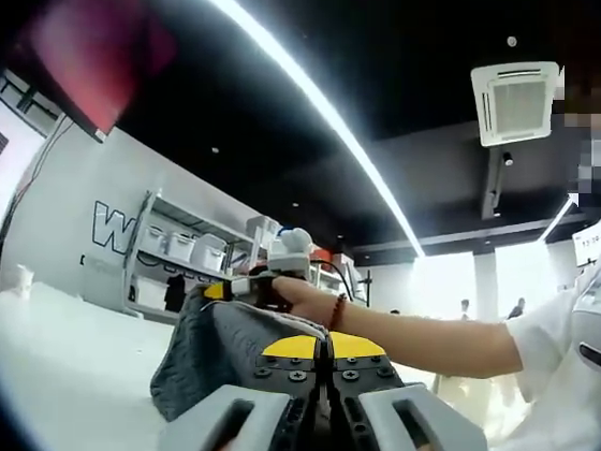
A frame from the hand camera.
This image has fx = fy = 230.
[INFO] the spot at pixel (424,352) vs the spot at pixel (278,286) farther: The spot at pixel (278,286).
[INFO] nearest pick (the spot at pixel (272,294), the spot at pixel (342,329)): The spot at pixel (342,329).
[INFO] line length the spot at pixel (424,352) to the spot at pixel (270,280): 233 mm.
